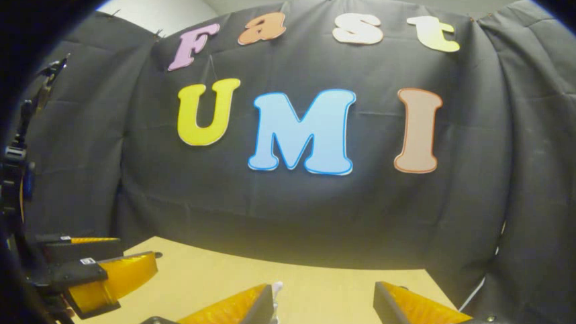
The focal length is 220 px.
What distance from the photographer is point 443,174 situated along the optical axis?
551mm

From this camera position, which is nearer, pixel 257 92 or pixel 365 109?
pixel 365 109

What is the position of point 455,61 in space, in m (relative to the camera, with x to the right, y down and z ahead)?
(0.588, -0.476, 0.547)

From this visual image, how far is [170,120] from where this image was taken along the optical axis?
860 mm

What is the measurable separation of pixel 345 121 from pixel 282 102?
226 millimetres

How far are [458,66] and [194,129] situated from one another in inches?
41.54

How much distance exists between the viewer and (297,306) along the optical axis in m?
0.381

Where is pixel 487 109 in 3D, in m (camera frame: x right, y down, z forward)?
(0.675, -0.261, 0.500)

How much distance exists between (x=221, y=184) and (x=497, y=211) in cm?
99.0

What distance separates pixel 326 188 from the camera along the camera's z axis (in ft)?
2.141

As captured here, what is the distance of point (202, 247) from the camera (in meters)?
0.765

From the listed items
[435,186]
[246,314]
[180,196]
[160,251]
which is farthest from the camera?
[180,196]

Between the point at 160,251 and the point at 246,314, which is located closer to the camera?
the point at 246,314

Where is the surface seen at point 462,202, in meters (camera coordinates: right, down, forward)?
(0.553, 0.126, 0.511)

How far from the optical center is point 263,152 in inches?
28.82

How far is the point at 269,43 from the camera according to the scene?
77.5 centimetres

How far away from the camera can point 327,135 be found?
2.175 feet

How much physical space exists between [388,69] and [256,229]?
2.558ft

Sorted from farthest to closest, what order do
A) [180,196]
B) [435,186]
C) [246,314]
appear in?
[180,196] > [435,186] > [246,314]

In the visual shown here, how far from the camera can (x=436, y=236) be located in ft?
1.770

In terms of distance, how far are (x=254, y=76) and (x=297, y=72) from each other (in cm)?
16.7

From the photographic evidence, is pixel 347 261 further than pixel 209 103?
No

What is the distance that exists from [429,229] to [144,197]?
120.6 cm
